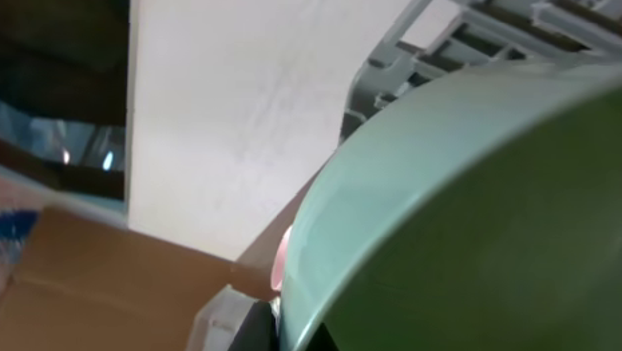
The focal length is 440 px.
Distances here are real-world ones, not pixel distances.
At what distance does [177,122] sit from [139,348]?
0.755m

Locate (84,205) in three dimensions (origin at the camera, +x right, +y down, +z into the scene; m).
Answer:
(-0.706, 0.094, 1.294)

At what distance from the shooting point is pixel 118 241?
50.66 inches

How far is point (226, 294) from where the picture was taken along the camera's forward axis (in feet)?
2.333

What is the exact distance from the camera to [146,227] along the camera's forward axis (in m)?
1.280

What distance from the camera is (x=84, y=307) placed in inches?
46.12

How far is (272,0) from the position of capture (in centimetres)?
50.6

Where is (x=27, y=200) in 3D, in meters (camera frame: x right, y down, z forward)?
(-0.855, 0.075, 1.231)

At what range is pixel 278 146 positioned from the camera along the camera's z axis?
77.6 centimetres

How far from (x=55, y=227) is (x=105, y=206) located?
15.2 centimetres

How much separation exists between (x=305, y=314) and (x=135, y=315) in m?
1.308

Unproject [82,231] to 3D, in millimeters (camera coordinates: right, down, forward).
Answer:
(-694, 169, 1257)

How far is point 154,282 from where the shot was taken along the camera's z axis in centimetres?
127.7

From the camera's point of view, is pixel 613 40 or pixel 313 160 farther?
pixel 313 160

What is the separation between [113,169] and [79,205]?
1.056 feet

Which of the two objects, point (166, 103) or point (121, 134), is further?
point (121, 134)

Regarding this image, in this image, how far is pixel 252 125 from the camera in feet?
2.405

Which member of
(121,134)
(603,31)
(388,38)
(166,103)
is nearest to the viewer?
(603,31)

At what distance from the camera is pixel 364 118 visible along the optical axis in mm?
420

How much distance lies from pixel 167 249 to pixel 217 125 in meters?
0.726

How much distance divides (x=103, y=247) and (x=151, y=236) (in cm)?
14.6

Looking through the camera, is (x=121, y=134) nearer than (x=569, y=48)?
No

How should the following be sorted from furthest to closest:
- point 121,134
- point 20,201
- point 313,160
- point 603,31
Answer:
point 20,201, point 121,134, point 313,160, point 603,31
